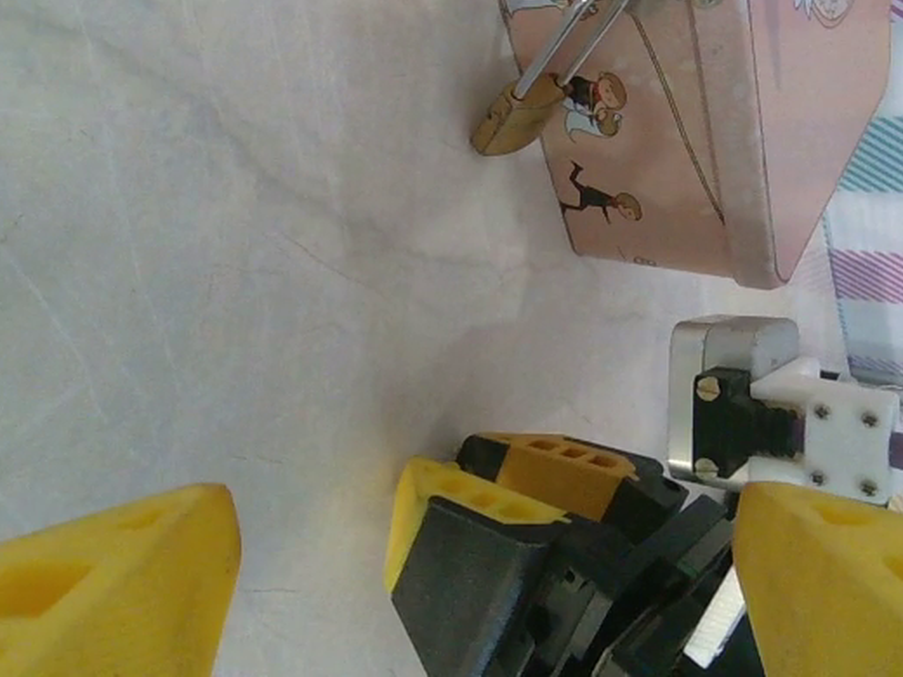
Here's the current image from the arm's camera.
Measured horizontally, which side edge of the photo is a shorter distance from the pink tin located at (716, 70): right or left? right
To put the pink tin located at (716, 70) dead centre, is aiming the camera a bit more to the left the correct fix? no
